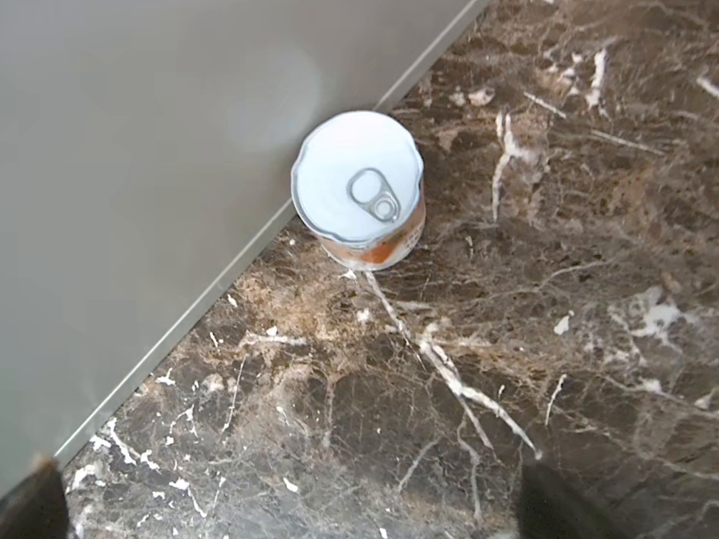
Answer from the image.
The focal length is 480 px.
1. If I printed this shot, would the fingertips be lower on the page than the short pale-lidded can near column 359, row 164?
Yep.
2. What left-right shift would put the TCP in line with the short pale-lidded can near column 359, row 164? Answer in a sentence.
Compared with the fingertips, the short pale-lidded can near column 359, row 164 sits off to the side by 0.042 meters right.
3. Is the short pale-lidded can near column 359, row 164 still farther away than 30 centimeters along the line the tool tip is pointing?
nope
